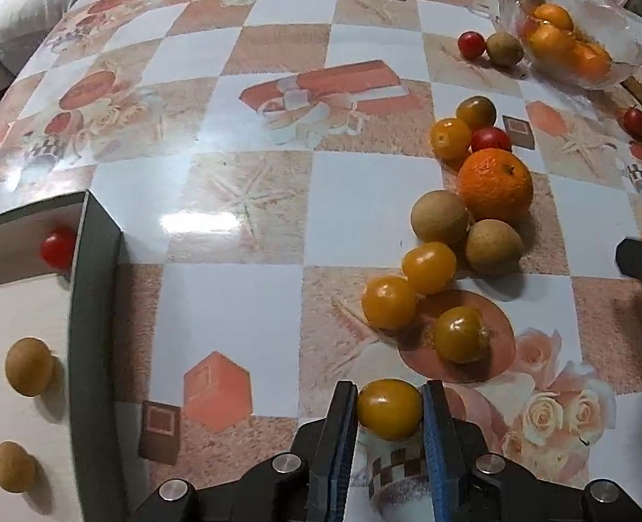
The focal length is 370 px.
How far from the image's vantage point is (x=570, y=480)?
0.118 meters

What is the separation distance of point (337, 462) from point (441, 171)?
6.04 inches

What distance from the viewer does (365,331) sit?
0.151 metres

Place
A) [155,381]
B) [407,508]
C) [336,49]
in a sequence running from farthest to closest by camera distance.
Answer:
[336,49] → [155,381] → [407,508]

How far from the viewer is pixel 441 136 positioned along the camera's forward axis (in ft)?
0.572

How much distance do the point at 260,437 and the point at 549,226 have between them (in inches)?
6.78

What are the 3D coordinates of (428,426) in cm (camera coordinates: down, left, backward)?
(4.5, -2.8, -9.1)

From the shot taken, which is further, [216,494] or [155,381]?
[155,381]

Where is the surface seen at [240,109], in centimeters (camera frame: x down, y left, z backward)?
(-8.7, 4.9, -20.2)

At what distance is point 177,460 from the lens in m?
0.131

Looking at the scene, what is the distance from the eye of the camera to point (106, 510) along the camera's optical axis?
0.105m

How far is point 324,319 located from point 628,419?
0.160 meters

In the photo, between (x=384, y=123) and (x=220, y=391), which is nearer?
(x=220, y=391)

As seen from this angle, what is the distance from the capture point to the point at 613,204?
0.175 m

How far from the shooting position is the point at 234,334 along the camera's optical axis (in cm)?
15.2

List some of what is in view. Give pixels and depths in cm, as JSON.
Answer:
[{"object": "white box tray", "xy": [94, 257], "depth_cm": 14.3}, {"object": "yellow cherry tomato", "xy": [389, 409], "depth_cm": 10.7}, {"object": "red tomato", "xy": [489, 139], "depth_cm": 16.9}]

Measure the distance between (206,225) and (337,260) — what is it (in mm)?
65

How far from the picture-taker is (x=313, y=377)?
14.4 centimetres
